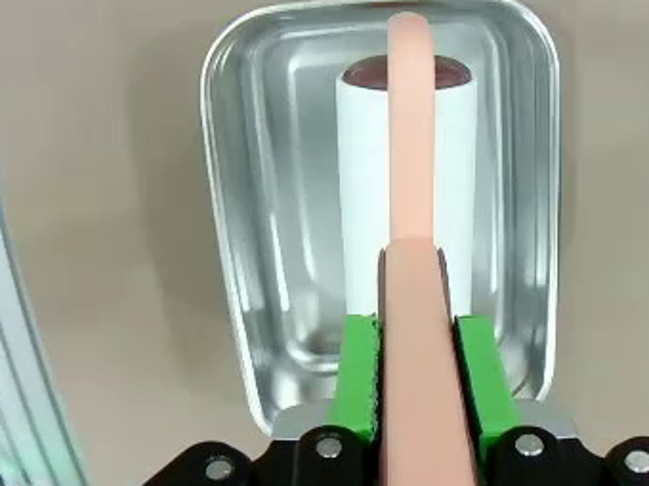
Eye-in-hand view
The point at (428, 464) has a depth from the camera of 11.3 centimetres.
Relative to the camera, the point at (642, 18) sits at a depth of 27.2 centimetres.
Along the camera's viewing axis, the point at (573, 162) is 29.8 centimetres out.
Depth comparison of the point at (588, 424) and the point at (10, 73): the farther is the point at (588, 424).
